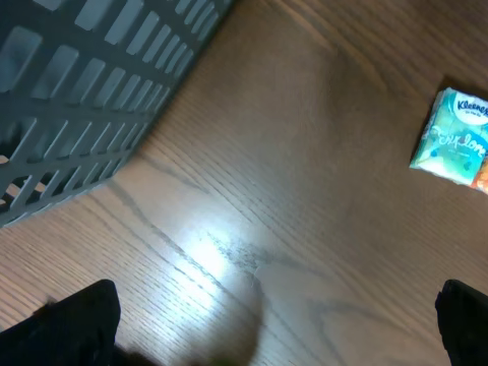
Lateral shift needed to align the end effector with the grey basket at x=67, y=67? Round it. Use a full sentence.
The TCP must translate sideways to align with the grey basket, by 0.10 m to the left.
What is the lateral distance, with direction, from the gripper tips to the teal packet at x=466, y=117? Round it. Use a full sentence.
Relative to the jaws, the side-to-side position of the teal packet at x=466, y=117 is 0.16 m to the right.
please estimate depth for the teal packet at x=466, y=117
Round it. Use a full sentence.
From where the picture was taken, the teal packet at x=466, y=117 is about 0.28 m away.
